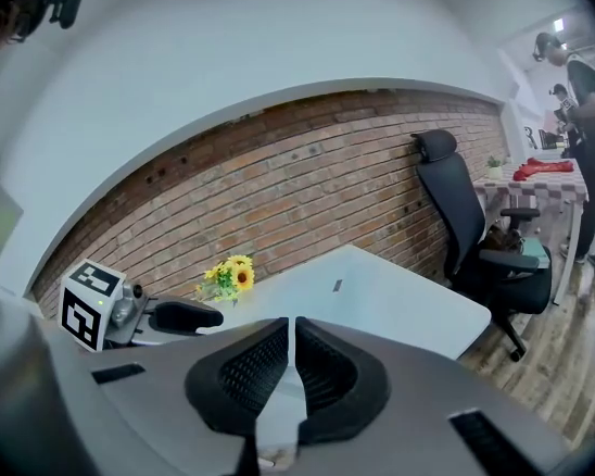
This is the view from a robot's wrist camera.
Query: the depth at the point at x=275, y=196, in cm?
Result: about 66.0 cm
Query: Compute the depth of the point at x=218, y=185 in camera coordinates. Measure in cm.
Result: about 61.7 cm
Query: Find the distance between the point at x=306, y=342 and the camera. Measure in cm.
Result: about 8.7 cm
